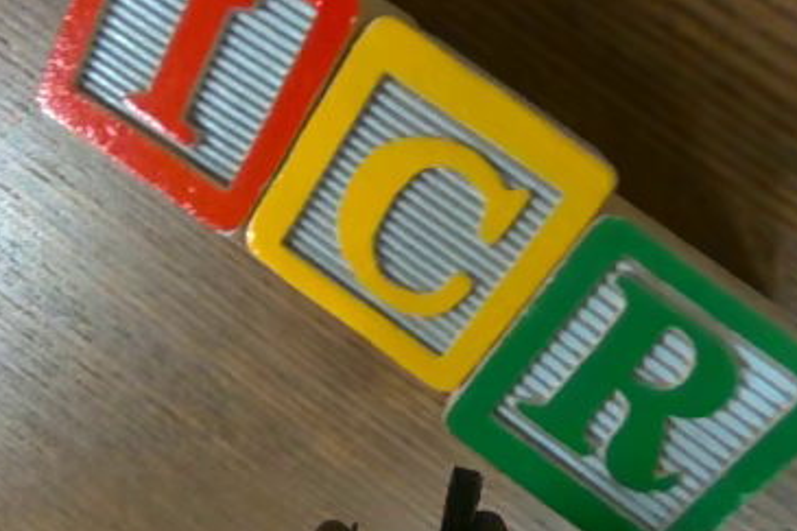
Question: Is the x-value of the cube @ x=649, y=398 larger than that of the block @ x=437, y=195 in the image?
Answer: Yes.

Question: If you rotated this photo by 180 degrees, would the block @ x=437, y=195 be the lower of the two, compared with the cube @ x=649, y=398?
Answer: Yes.

